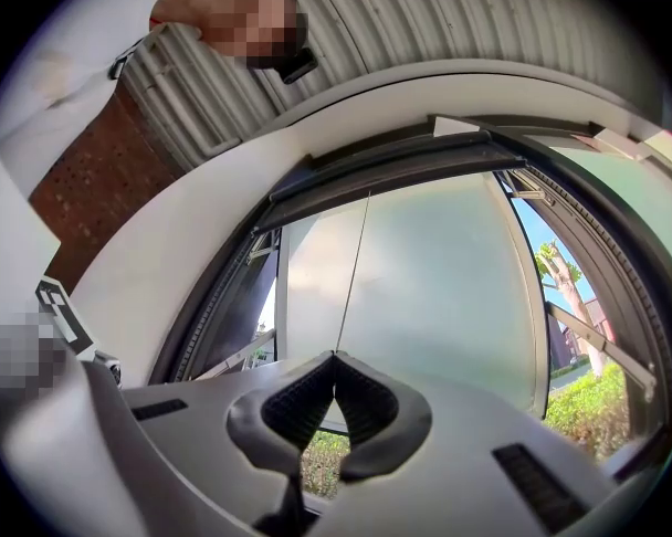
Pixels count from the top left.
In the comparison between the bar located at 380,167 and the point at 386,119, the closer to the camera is the bar located at 380,167.
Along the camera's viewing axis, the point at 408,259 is 18 inches out.
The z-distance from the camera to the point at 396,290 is 18 inches.
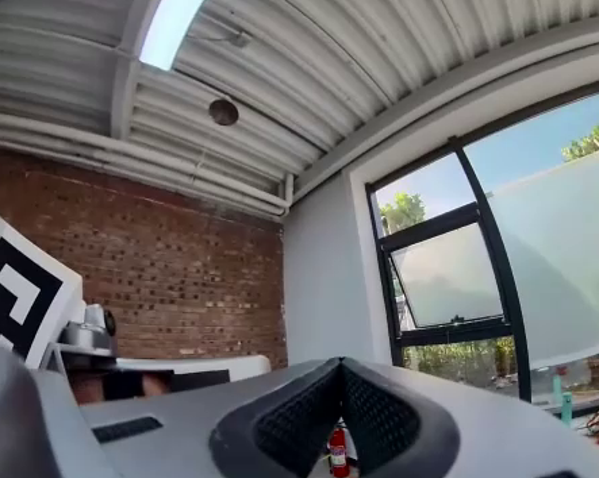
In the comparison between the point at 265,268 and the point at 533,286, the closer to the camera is the point at 533,286.
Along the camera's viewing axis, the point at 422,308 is 60 inches out.
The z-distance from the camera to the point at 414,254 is 61 inches.
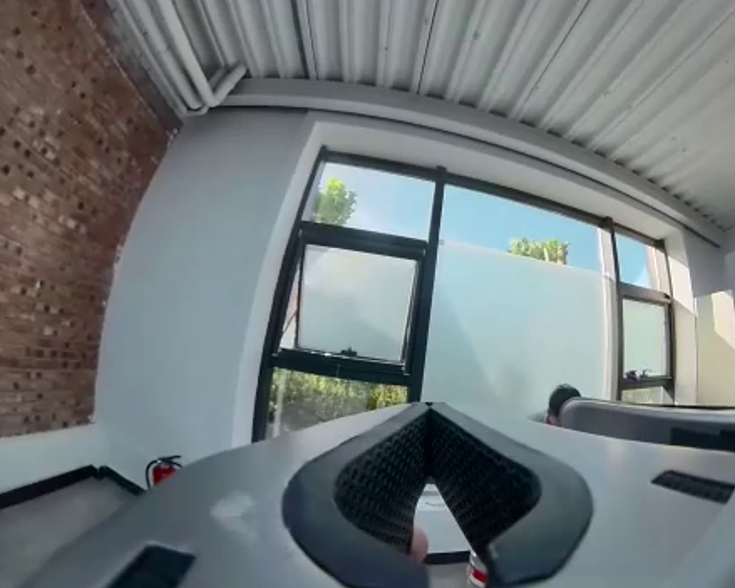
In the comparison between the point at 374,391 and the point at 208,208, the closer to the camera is the point at 208,208.
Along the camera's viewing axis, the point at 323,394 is 67 inches out.
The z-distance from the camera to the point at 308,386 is 68 inches.
